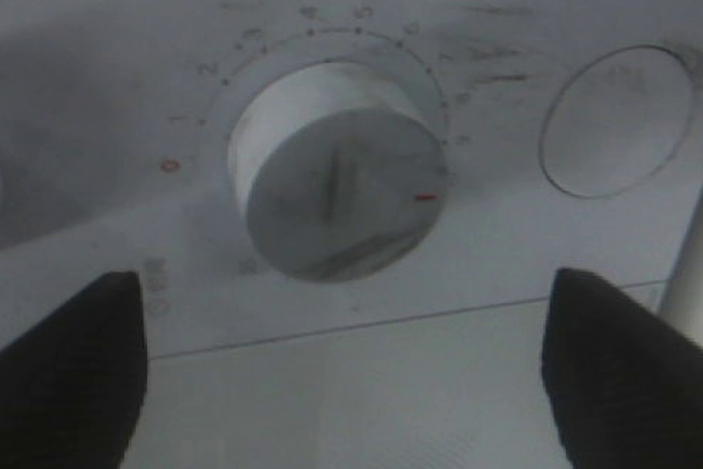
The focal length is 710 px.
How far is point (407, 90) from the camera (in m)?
0.133
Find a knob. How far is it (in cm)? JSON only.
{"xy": [336, 165], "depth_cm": 11.8}
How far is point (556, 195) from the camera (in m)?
0.156
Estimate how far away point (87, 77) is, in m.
0.117
